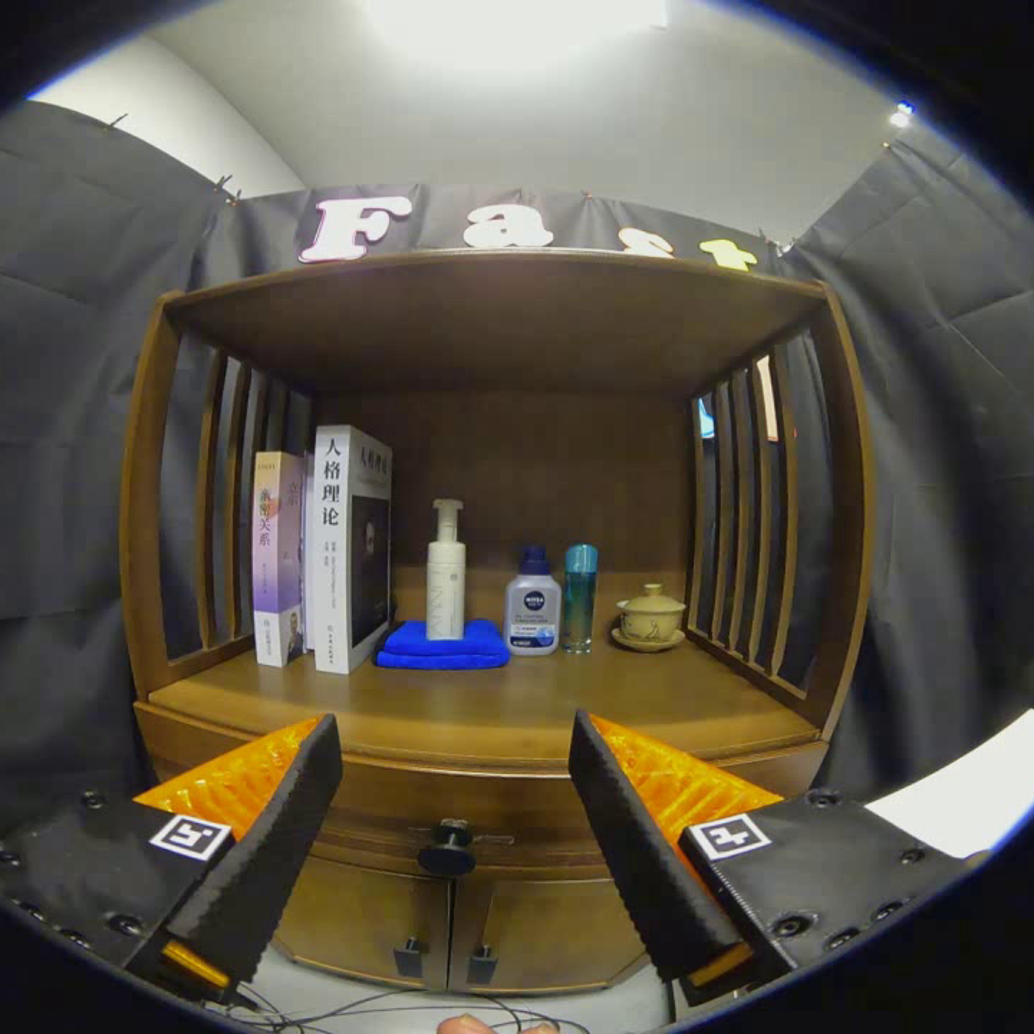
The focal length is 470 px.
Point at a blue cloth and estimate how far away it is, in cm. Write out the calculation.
Location: (412, 651)
Endpoints: (380, 646), (504, 643)
Size in the image = sqrt((504 - 380)^2 + (646 - 643)^2) = 124 px
Actual size: about 12.8 cm
Depth = focal length * actual size / size in the image = 470 * 12.8 / 124 = 48.5 cm
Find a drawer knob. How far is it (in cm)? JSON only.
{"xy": [444, 856], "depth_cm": 24.1}
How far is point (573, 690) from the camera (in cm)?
40.6
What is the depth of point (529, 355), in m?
0.473
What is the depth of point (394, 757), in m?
0.283
